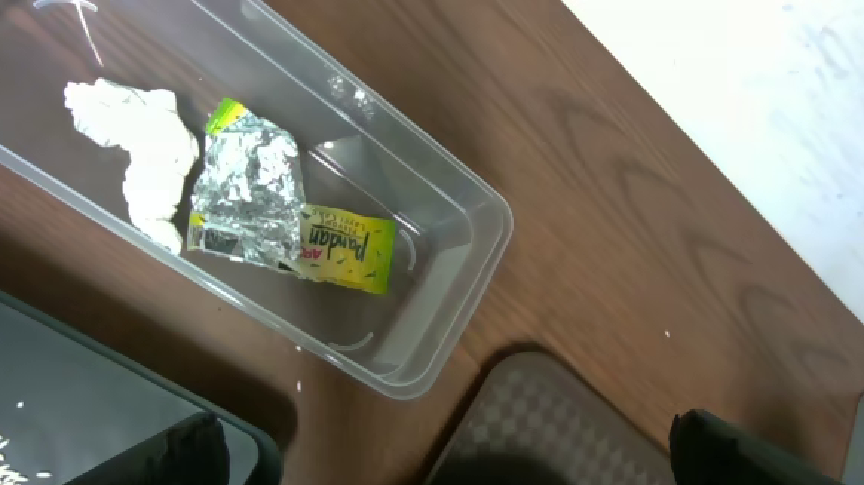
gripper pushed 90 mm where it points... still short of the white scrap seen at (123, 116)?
Yes.
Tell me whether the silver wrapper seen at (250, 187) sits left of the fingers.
Yes.
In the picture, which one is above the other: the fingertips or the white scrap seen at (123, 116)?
In the picture, the white scrap seen at (123, 116) is above the fingertips.
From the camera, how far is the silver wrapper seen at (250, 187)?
Along the camera's viewing axis, the silver wrapper seen at (250, 187) is 290 mm out.
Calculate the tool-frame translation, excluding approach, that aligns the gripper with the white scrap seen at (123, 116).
In its own frame, the gripper should go toward the white scrap seen at (123, 116) by 176 mm left and 32 mm up.
